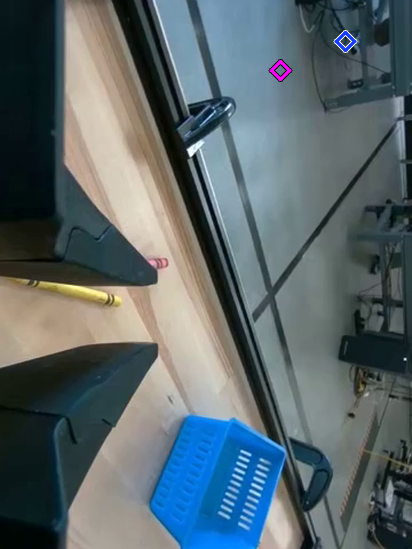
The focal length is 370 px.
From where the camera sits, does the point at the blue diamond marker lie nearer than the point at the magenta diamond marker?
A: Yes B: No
B
